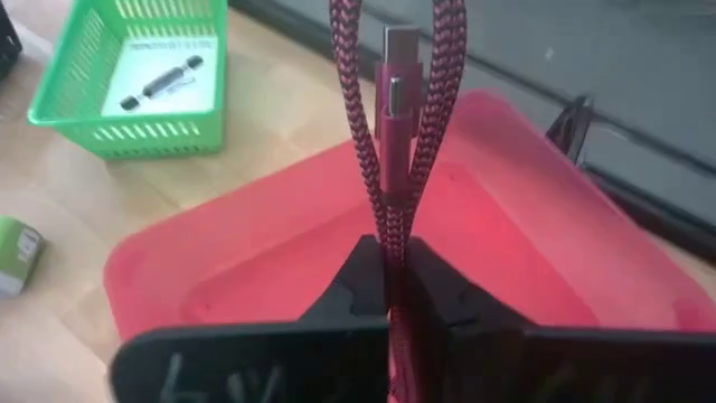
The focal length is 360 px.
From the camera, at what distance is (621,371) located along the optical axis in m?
0.038

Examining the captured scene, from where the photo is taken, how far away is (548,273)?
0.265m

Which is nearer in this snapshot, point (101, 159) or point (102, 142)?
point (102, 142)

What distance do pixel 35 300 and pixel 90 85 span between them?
158 mm

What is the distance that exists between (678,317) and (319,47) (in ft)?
1.133

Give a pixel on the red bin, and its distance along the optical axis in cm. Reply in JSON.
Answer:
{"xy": [559, 269], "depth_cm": 26.3}

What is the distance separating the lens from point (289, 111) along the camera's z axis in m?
0.327

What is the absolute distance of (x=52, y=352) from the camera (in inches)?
8.24

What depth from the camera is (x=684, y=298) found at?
19.9 centimetres

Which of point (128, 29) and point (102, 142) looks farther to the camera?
point (128, 29)

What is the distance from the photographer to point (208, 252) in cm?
23.1

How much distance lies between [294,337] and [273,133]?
0.960 ft

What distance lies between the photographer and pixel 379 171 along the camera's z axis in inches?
3.41

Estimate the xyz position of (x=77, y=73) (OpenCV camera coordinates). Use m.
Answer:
(-0.204, -0.094, 0.264)

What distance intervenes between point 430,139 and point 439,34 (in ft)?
0.071

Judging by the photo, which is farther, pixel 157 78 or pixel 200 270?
pixel 157 78

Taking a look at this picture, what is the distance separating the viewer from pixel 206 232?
218 mm

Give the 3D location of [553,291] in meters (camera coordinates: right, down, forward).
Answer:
(0.140, 0.065, 0.258)
